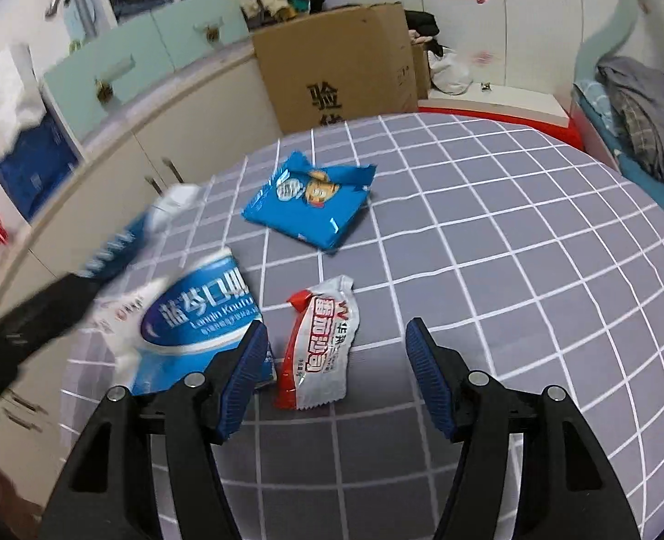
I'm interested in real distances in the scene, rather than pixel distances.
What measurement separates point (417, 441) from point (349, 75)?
0.880 m

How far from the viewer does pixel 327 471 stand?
0.103 metres

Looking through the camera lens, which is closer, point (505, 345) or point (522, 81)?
point (505, 345)

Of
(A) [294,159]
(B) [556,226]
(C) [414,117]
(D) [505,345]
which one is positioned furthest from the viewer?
(C) [414,117]

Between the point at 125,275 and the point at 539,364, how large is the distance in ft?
1.070

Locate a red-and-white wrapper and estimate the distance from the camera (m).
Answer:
[322, 346], 0.135 m

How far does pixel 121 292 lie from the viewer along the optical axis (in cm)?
21.0

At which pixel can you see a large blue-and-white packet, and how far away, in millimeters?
(198,327), 153 millimeters

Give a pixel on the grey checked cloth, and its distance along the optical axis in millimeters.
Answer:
[496,268], 141 millimeters

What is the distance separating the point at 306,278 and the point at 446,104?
3.808 ft

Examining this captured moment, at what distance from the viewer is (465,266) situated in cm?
14.7

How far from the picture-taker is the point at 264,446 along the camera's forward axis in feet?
0.376

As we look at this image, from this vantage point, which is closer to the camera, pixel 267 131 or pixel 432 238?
pixel 432 238

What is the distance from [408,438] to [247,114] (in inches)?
39.11

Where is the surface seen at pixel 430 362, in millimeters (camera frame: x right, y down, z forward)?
(33, 32, 87)

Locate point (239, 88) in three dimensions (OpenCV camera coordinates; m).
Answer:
(-0.309, -0.593, 0.758)

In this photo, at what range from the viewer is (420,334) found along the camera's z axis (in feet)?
0.339

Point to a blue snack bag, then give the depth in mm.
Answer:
[308,203], 185 mm

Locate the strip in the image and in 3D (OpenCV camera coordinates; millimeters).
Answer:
[120,245], at (-216, -21, 228)

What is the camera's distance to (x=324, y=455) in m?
0.108

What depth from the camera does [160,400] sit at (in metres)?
0.068

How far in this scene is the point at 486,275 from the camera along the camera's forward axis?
0.461 feet
